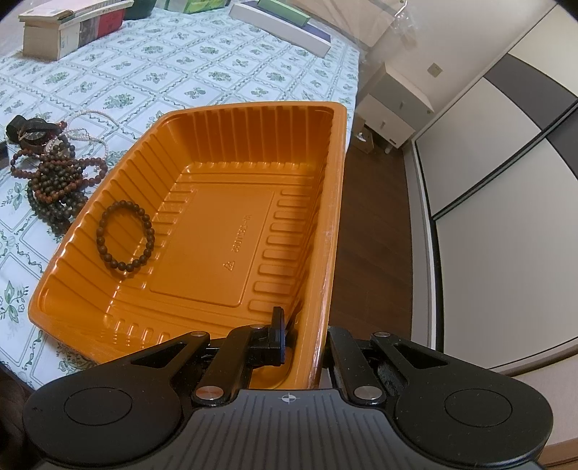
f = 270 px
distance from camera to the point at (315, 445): 40 millimetres.
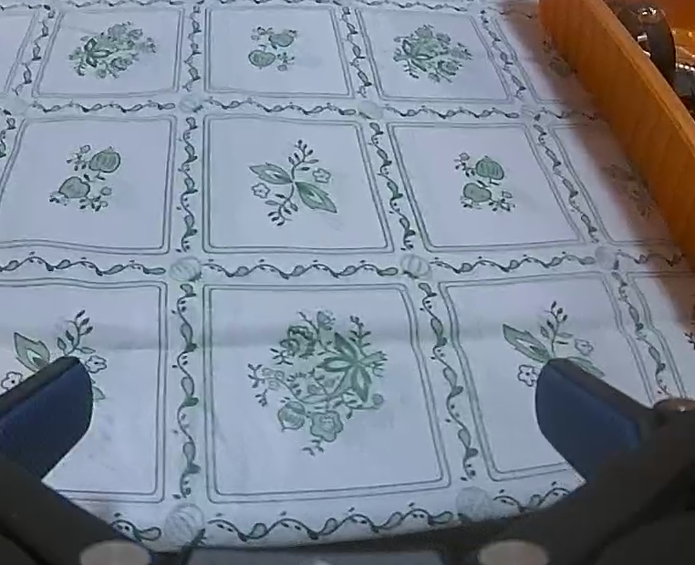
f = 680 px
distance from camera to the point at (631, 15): 301 millimetres.
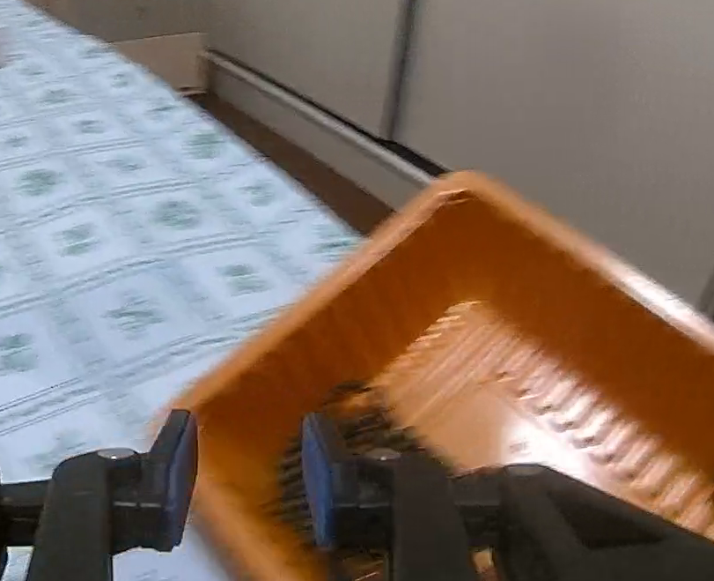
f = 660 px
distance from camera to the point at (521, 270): 332 millimetres.
